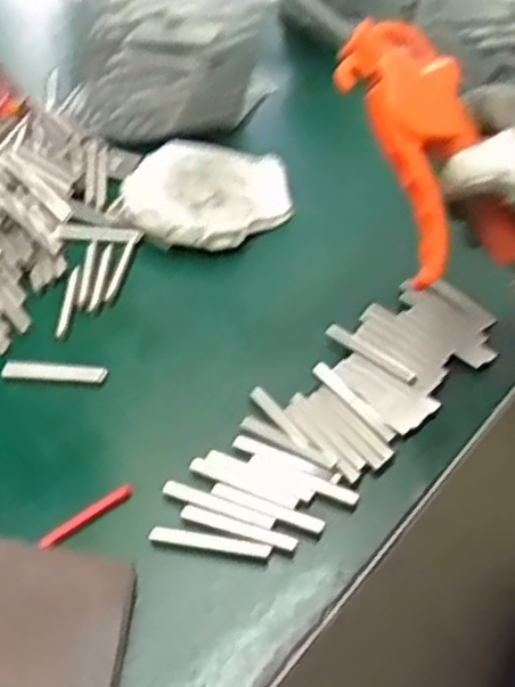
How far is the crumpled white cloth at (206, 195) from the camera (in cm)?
54.8
